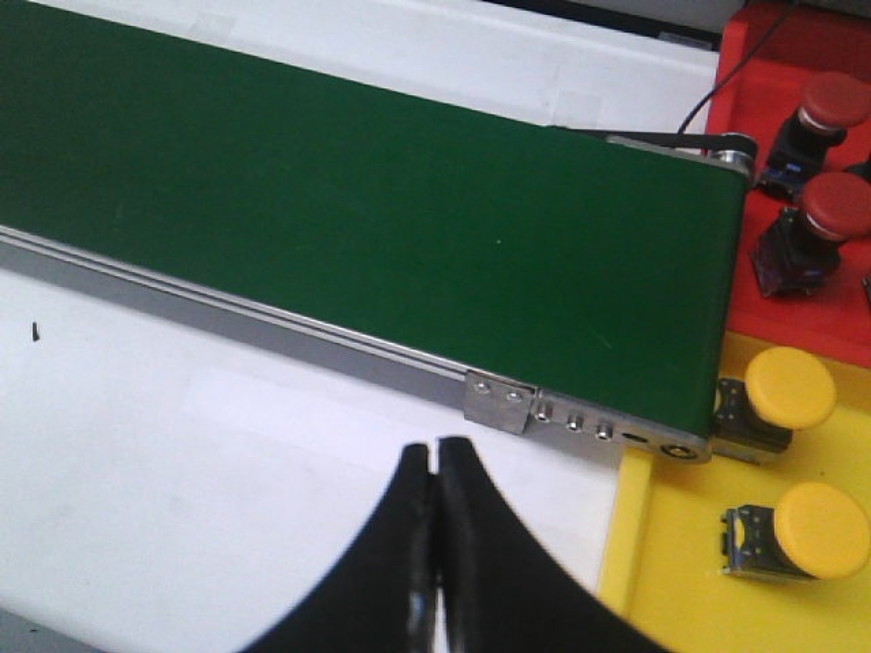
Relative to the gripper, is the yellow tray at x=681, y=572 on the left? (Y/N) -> N
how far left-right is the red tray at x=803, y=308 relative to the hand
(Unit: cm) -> right 21.3 centimeters
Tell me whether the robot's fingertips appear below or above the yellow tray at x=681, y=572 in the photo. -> above
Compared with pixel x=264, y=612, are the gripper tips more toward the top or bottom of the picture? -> top
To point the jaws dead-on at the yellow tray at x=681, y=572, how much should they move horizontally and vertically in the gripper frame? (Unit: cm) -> right 12.0 centimeters, then down 16.8 centimeters
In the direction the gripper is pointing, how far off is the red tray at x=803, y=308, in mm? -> 274 millimeters
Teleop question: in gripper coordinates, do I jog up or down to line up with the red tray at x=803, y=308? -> down
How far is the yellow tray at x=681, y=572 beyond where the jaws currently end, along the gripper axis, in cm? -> 17.1 centimeters
